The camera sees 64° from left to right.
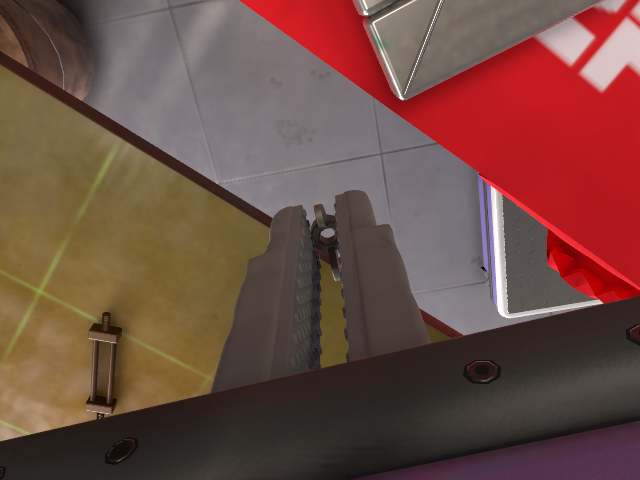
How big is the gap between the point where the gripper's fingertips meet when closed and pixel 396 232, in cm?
115.0

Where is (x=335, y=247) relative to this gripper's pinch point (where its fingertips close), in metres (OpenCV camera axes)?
(0.003, 0.006, -0.003)

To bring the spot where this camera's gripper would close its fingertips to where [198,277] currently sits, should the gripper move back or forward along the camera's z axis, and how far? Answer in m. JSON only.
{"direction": "forward", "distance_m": 0.092}

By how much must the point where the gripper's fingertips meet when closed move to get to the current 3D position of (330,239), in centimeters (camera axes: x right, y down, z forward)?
(0.1, 0.4, 0.1)

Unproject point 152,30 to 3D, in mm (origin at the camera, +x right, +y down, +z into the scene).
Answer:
(-364, -456, 1120)

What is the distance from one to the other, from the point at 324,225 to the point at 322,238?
0.01 metres

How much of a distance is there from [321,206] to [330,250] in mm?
19

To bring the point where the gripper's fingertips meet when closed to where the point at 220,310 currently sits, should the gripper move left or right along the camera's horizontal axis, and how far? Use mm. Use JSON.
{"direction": "left", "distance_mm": 58}

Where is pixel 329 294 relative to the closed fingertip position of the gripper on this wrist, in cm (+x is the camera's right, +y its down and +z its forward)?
(0.3, 3.4, 9.6)

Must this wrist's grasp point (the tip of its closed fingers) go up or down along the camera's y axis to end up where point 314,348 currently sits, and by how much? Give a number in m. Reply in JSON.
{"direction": "down", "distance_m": 0.032}

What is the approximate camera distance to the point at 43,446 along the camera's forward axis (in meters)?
0.08

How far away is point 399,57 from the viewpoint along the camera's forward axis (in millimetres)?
205

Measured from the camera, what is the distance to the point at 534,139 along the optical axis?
24.7 cm

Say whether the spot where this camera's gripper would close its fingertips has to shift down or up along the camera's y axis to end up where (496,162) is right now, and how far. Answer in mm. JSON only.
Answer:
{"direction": "up", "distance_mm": 34}

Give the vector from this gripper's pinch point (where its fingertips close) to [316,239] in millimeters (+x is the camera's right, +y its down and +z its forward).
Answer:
(-4, 4, -4)

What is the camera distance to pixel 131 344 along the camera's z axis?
295 mm

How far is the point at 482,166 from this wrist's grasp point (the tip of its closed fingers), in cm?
10.5

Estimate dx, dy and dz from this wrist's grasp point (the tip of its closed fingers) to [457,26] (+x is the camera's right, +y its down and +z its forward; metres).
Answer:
(0.051, -0.079, 0.015)

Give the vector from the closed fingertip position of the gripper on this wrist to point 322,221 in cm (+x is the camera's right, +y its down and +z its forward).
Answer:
(-0.2, -0.2, -1.6)
